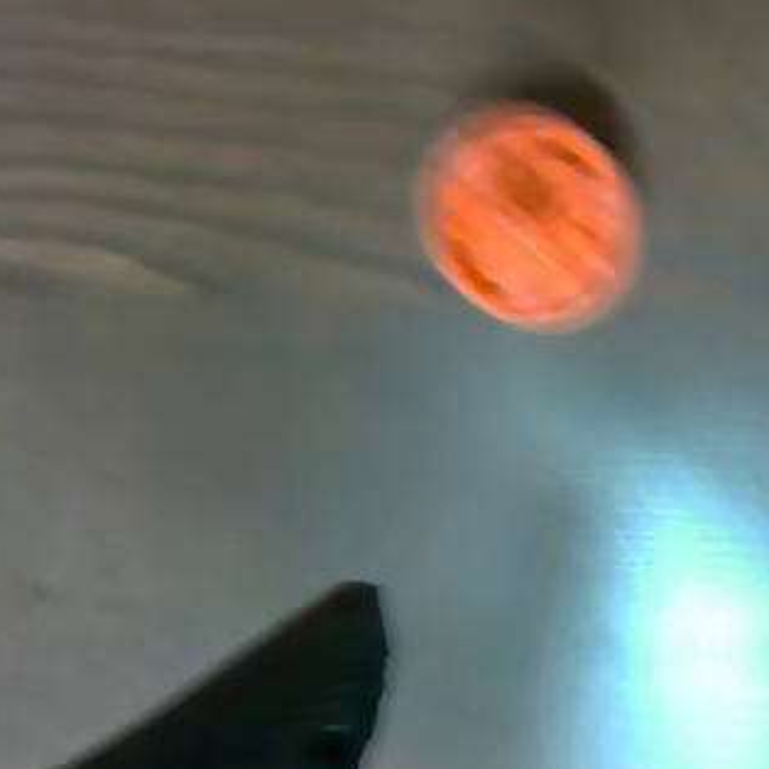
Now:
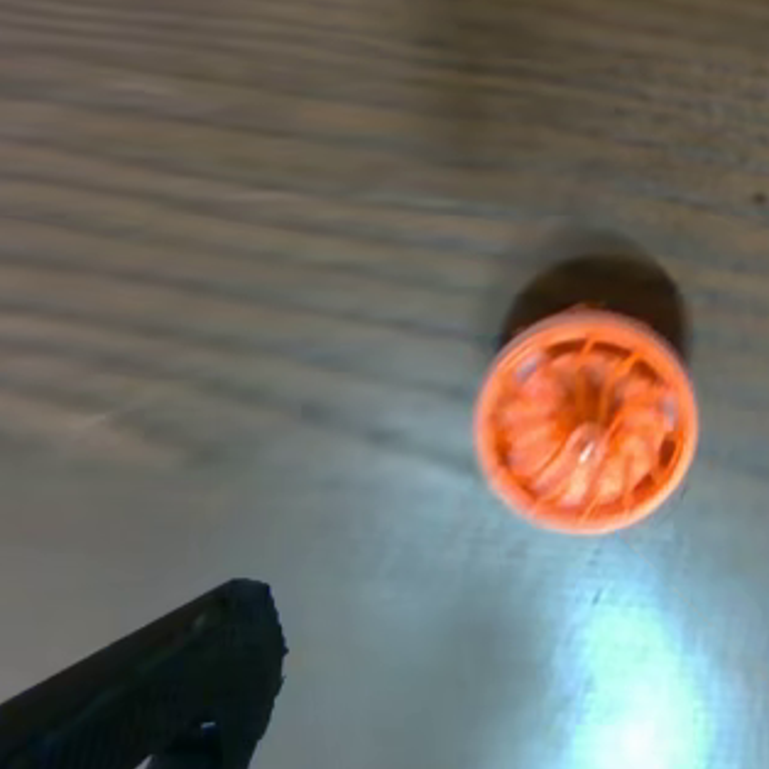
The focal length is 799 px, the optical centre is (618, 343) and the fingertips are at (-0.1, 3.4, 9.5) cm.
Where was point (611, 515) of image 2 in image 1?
[565, 310]
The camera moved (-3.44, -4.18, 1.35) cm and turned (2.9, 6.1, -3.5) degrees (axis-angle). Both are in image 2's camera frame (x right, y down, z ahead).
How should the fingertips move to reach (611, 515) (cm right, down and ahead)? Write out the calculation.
Same point in image 1: (565, 310)
Lens distortion: small
Without the rotation = (565, 310) rotated by (-2.9, -6.1, 3.5) degrees = (480, 344)
Disparity in y = 344 − 515 = -171 px
Pixels from centre = 344 − 343 = 1 px
Depth = (focal length × move down − pixels from centre × move ahead) ÷ disparity = (799 × (-4.18) − 1 × 1.35) ÷ (-171) = (-3339.82 − 1.35) ÷ (-171) = -3341.17 ÷ (-171) = 19.5 cm
Right of the camera = (x − centre x) × depth ÷ focal length = (611 − 618) × 19.5 ÷ 799 = -0.2 cm
Down from the camera = (y − centre y) × depth ÷ focal length = (515 − 343) × 19.5 ÷ 799 = 4.2 cm
From the fingertips = (right, down, depth) − fingertips = (-0.2, 4.2, 19.5) − (-0.1, 3.4, 9.5) = (-0.1, 0.8, 10.0) cm
Between the fingers? no
